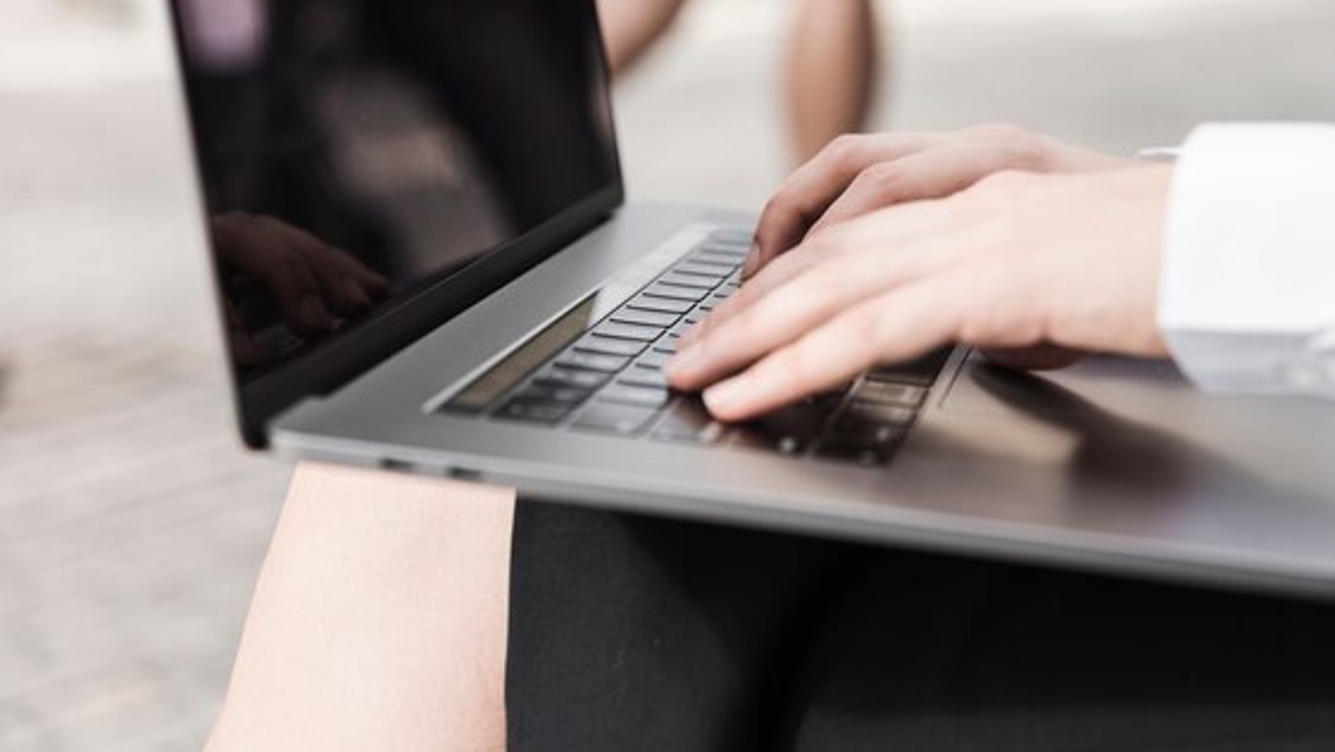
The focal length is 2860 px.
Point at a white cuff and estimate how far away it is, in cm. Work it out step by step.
Pixel: (1262, 248)
Edge pixels: (1217, 389), (1300, 124)
Size in pixels = √((1300 − 1217)² + (389 − 124)²) = 278 px
Physical size ≈ 8.6 cm
Depth = focal length × physical size / size in pixels = 2860 × 8.6 / 278 = 88.5 cm
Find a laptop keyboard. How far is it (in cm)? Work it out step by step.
Pixel: (657, 412)
Edge pixels: (462, 393), (924, 403)
Size in pixels = √((924 − 462)² + (403 − 393)²) = 462 px
Physical size ≈ 15.3 cm
Depth = focal length × physical size / size in pixels = 2860 × 15.3 / 462 = 94.7 cm
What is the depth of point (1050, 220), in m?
0.90
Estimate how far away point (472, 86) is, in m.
1.10
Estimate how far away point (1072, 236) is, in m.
0.90
